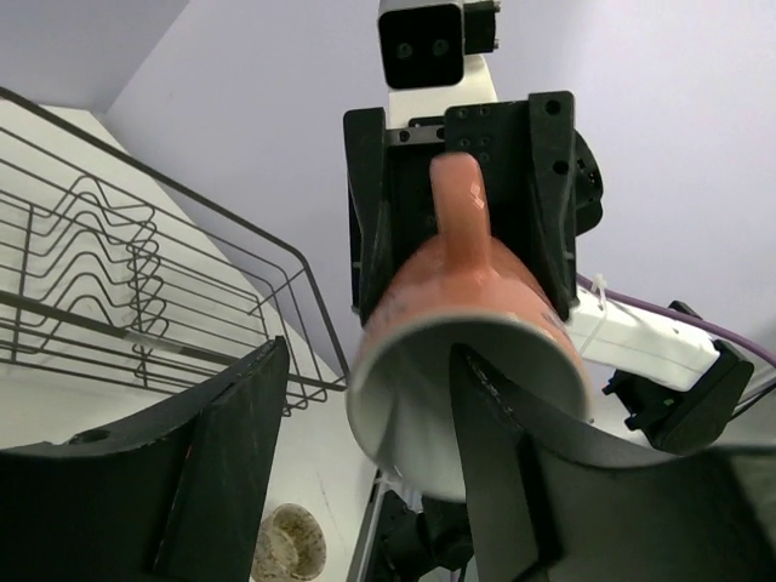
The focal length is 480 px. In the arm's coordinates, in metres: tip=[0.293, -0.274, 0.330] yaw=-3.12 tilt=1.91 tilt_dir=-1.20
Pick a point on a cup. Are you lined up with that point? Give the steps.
Cup: pixel (462, 291)
Going straight down, the gripper lands at: (367, 350)
Error right in the picture ~ -0.001 m
Error up in the picture ~ -0.018 m (measured in the arm's xy plane; from this camera angle, the point appears above the landing spot)
Picture right, in the arm's axes = (cos(yaw), sin(yaw)) = (cos(-3.12), sin(-3.12)) = (-1.000, -0.022)
Picture up, in the arm's axes = (-sin(yaw), cos(yaw)) = (0.022, -1.000)
Move = error right * picture right + error up * picture up = -0.001 * (-1.000, -0.022) + (-0.018) * (0.022, -1.000) = (0.001, 0.018) m
New position = tip + move = (0.293, -0.274) + (0.001, 0.018) = (0.294, -0.256) m
Distance to move = sqrt(0.001**2 + 0.018**2) = 0.018 m
Lined up (within 0.02 m)? 0.018 < 0.02, so yes
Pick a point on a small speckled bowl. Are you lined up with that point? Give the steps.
Small speckled bowl: pixel (289, 545)
Going straight down, the gripper lands at: (367, 350)
Error right in the picture ~ 0.180 m (measured in the arm's xy plane; from this camera angle, the point appears left of the landing spot)
Error up in the picture ~ 0.212 m (measured in the arm's xy plane; from this camera angle, the point appears below the landing spot)
Picture right, in the arm's axes = (cos(yaw), sin(yaw)) = (cos(-3.12), sin(-3.12)) = (-1.000, -0.022)
Picture up, in the arm's axes = (-sin(yaw), cos(yaw)) = (0.022, -1.000)
Move = error right * picture right + error up * picture up = 0.180 * (-1.000, -0.022) + 0.212 * (0.022, -1.000) = (-0.175, -0.216) m
New position = tip + move = (0.293, -0.274) + (-0.175, -0.216) = (0.118, -0.490) m
Distance to move = sqrt((-0.175)**2 + (-0.216)**2) = 0.278 m
Lined up (within 0.02 m)? 0.278 >= 0.02, so no
